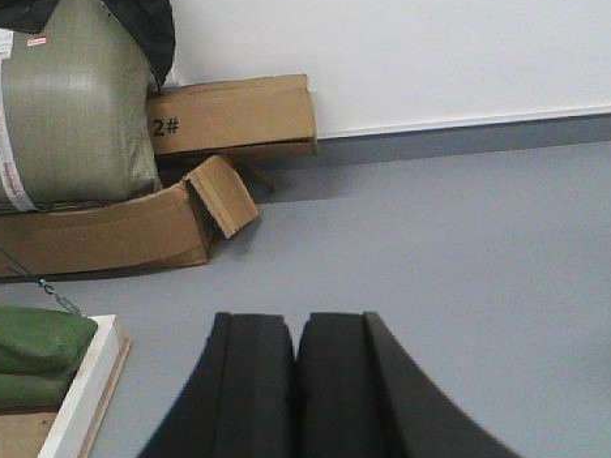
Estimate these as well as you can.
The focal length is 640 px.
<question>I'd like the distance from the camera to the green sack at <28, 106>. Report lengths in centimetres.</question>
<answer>That's 158.4 cm.</answer>
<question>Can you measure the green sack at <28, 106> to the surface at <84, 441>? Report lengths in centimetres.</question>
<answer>Roughly 81.8 cm in a straight line.</answer>
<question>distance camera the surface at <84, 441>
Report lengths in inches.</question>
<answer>Somewhere near 50.8 in.</answer>
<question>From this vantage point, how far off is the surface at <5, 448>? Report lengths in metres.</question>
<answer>It's 1.301 m away.</answer>
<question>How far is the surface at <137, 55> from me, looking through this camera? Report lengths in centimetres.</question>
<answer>Approximately 179.2 cm.</answer>
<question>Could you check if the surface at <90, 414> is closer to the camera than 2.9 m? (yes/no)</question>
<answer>yes</answer>
